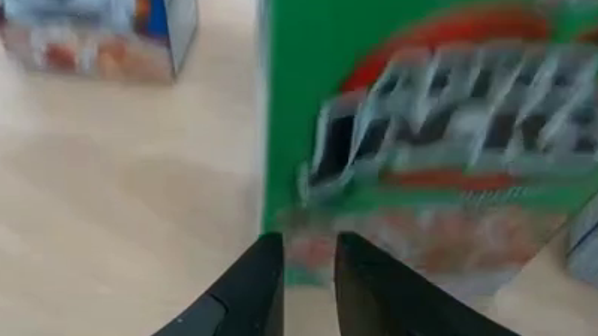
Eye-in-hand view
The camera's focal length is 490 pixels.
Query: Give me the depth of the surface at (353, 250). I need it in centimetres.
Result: The depth of the surface at (353, 250) is 9 cm.
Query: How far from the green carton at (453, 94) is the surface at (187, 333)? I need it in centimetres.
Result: The green carton at (453, 94) lies at a distance from the surface at (187, 333) of about 6 cm.
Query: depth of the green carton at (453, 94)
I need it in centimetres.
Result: The camera sees the green carton at (453, 94) at a depth of 9 cm.
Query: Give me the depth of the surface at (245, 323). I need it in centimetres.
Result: From where the picture was taken, the surface at (245, 323) is about 6 cm away.
